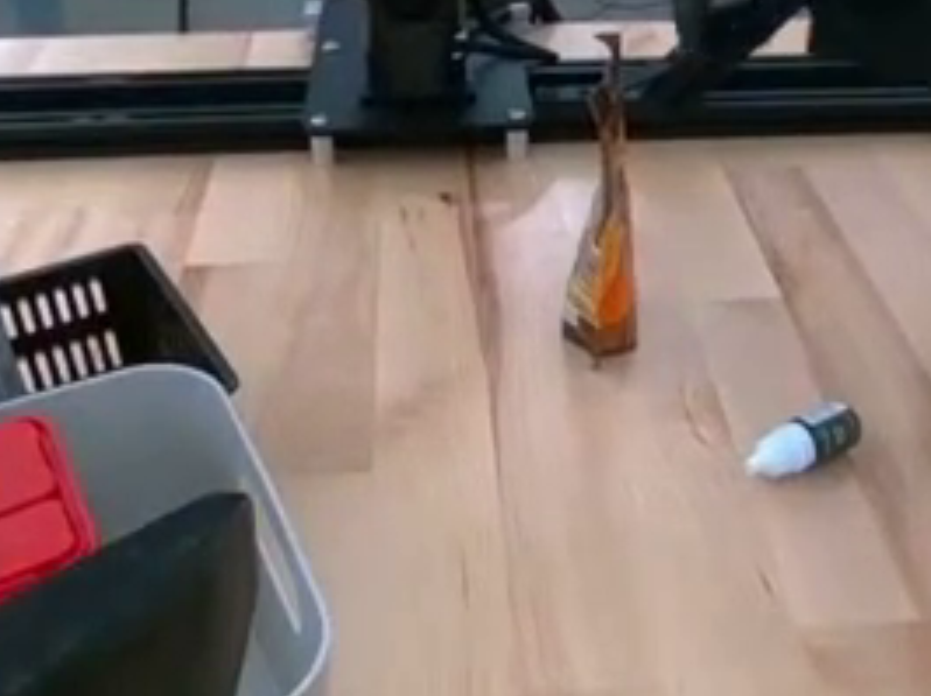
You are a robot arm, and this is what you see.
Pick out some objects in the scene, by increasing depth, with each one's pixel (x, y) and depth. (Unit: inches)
- small white glue bottle: [820, 435]; 16.5 in
- orange snack pouch: [600, 302]; 18.1 in

